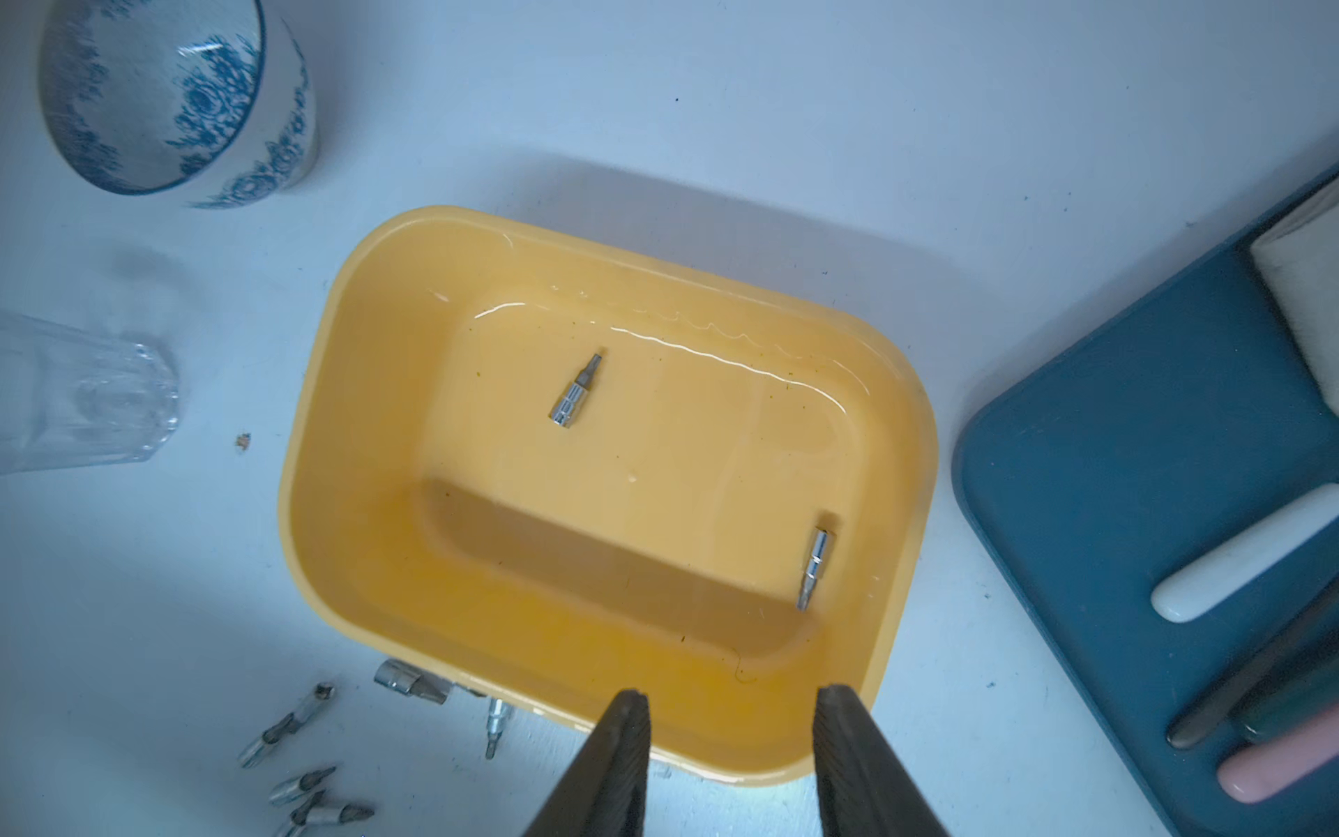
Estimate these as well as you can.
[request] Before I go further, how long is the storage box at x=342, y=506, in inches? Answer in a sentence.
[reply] I'd put the storage box at x=342, y=506 at 9.9 inches.
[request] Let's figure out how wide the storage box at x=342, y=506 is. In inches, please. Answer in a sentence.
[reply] It's about 6.7 inches across.
